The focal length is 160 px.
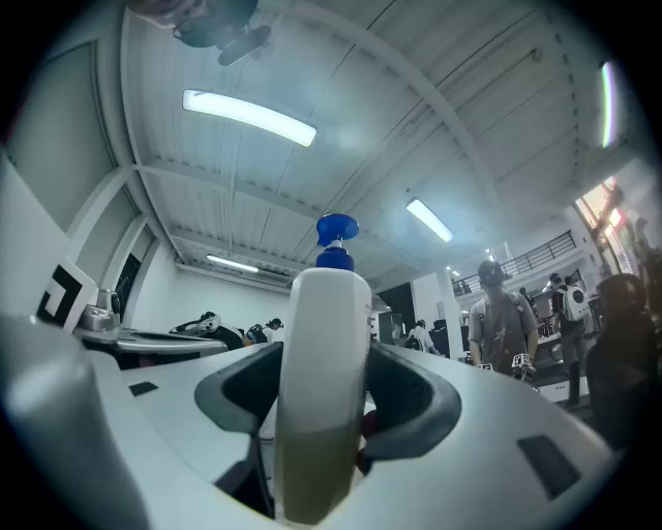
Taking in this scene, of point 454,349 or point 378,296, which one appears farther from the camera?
point 378,296

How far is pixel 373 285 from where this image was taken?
15.236ft

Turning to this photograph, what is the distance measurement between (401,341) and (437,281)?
8.674ft

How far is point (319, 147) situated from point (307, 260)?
2.477 metres

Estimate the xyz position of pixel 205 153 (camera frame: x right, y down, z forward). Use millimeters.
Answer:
(-1414, -1290, 1271)

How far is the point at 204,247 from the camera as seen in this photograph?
10.046 ft

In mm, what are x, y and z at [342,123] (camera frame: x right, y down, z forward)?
(138, -1304, 1128)

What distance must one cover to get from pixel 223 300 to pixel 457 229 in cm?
557.3

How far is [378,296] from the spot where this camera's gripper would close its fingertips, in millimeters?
5785

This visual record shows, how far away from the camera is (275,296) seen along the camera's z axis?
4.495m

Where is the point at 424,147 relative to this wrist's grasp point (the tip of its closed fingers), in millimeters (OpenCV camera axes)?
(1006, -1273, 1111)

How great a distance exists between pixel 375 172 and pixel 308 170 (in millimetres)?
768

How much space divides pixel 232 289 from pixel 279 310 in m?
1.493

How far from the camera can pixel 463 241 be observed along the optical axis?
101.31 inches

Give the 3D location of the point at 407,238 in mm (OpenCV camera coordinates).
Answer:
(1462, -496, 2660)

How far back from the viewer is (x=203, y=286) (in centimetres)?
351.3

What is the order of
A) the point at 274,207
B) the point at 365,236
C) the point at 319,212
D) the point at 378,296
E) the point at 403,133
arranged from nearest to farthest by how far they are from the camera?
1. the point at 403,133
2. the point at 274,207
3. the point at 319,212
4. the point at 365,236
5. the point at 378,296

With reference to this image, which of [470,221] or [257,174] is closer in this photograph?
[257,174]

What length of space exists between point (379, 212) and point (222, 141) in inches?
85.24

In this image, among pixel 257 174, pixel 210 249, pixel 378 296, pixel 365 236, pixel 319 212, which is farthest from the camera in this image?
pixel 378 296

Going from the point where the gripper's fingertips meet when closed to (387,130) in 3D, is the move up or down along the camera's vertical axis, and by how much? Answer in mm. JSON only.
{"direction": "up", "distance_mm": 1330}

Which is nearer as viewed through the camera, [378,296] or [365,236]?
[365,236]

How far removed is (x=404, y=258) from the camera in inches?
116.28

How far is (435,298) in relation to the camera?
4.201 m

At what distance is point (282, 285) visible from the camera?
4244 mm

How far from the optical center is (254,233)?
2.675 metres

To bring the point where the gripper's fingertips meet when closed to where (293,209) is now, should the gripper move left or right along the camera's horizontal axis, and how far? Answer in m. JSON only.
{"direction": "left", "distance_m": 0.449}
